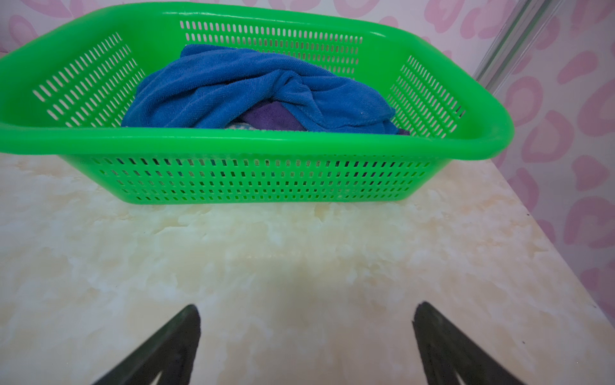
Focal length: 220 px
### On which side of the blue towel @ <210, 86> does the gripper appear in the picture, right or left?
right

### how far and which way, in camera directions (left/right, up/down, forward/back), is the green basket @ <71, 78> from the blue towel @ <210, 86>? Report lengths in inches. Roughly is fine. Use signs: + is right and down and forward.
(-4, 0, 0)

